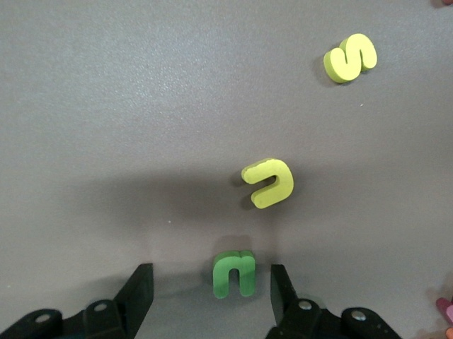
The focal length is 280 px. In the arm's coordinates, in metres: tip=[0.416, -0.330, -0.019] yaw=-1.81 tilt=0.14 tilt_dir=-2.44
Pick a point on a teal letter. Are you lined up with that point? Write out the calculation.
Teal letter: at (228, 260)
Spot straight below the gripper: (211, 276)
Error right in the picture ≈ 0.009 m
Error up in the picture ≈ 0.018 m
Picture right, in the arm's axes = (cos(yaw), sin(yaw)) = (cos(-1.81), sin(-1.81)) = (-0.237, -0.972)
Picture up, in the arm's axes = (-sin(yaw), cos(yaw)) = (0.972, -0.237)
Move = error right · picture right + error up · picture up = 0.009 · (-0.237, -0.972) + 0.018 · (0.972, -0.237) = (0.015, -0.013) m
Goal = tip + move = (0.416, -0.330) + (0.015, -0.013) = (0.431, -0.343) m
Length of the move = √(0.015² + (-0.013)²) = 0.01985 m
Lined up (within 0.02 m)? 0.01985 < 0.02, so yes
